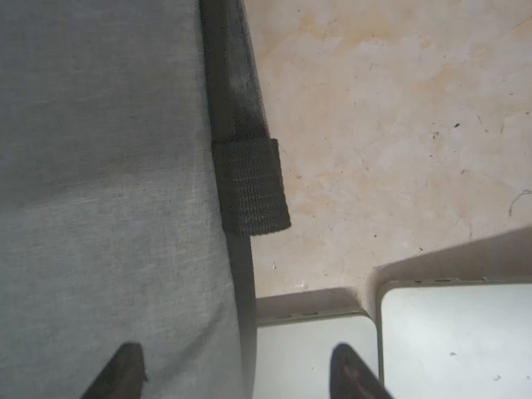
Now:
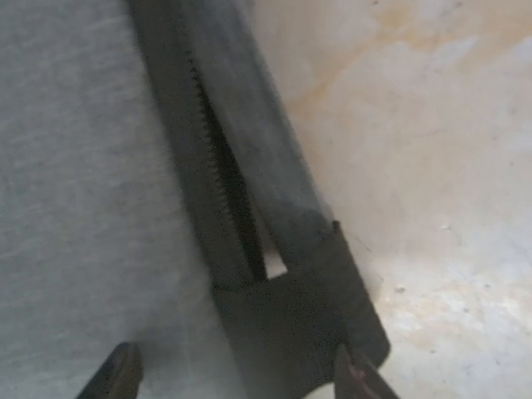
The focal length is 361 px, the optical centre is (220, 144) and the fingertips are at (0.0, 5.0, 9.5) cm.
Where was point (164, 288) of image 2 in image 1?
[186, 136]
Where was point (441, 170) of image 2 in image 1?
[323, 105]
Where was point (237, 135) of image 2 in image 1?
[230, 55]
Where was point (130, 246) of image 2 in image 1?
[170, 103]
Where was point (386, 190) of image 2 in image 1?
[296, 114]
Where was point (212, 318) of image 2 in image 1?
[209, 163]
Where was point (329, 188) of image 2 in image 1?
[266, 110]
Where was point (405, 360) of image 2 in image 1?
[299, 224]
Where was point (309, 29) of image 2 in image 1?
[264, 18]
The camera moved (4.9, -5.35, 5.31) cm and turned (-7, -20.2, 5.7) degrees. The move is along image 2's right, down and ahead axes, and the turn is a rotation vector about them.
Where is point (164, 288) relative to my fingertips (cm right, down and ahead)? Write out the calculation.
In image 1: (186, 136)
Lens distortion: small
Without the rotation = (186, 136) rotated by (7, 20.2, -5.7) degrees = (313, 87)
Parallax in y = 87 − 288 = -201 px
Pixels from centre = 87 − 144 = -57 px
Depth = (focal length × move down − pixels from centre × move ahead) / parallax = (361 × (-5.35) − (-57) × 5.31) / (-201) = (-1931.35 − (-302.67)) / (-201) = -1628.68 / (-201) = 8.1 cm
Right of the camera ≈ -1.3 cm
Down from the camera ≈ 3.0 cm
From the fingertips = (right, down, depth) − fingertips = (-1.3, 3.0, 8.1) − (0.0, 5.0, 9.5) = (-1.3, -2.0, -1.4) cm
Would closing now pinch that exact spot? no
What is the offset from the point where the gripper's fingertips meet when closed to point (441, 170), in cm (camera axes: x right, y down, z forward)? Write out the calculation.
In image 1: (323, 105)
Lens distortion: small
Without the rotation = (323, 105) rotated by (7, 20.2, -5.7) degrees = (480, 27)
Parallax in y = 27 − 170 = -143 px
Pixels from centre = 27 − 144 = -117 px
Depth = (focal length × move down − pixels from centre × move ahead) / parallax = (361 × (-5.35) − (-117) × 5.31) / (-143) = (-1931.35 − (-621.27)) / (-143) = -1310.08 / (-143) = 9.2 cm
Right of the camera = (x − centre x) × depth / focal length = (441 − 220) × 9.2 / 361 = 5.6 cm
Down from the camera = (y − centre y) × depth / focal length = (170 − 144) × 9.2 / 361 = 0.7 cm
From the fingertips = (right, down, depth) − fingertips = (5.6, 0.7, 9.2) − (0.0, 5.0, 9.5) = (5.6, -4.3, -0.3) cm
Would closing now pinch that exact spot? no
